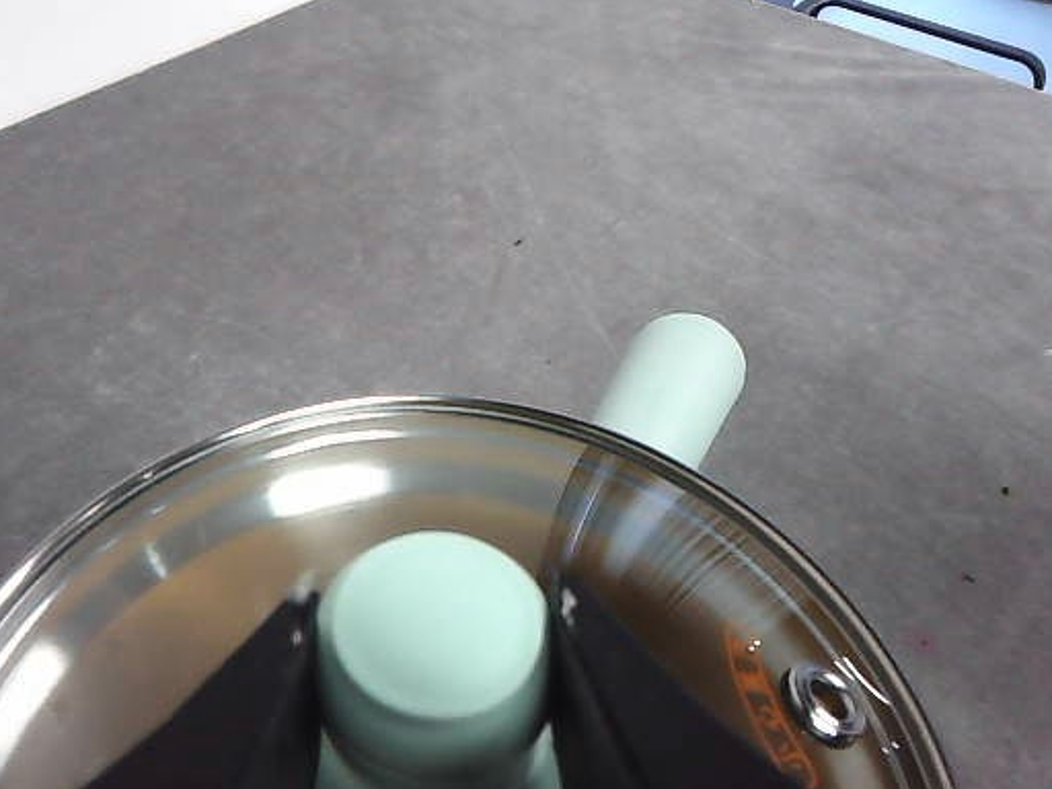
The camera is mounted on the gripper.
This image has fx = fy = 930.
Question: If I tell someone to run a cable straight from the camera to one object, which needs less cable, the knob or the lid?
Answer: The knob.

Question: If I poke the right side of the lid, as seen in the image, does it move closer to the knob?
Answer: No.

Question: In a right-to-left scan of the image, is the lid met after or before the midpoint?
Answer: After.

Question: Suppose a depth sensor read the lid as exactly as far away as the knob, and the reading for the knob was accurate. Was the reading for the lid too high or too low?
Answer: Too low.

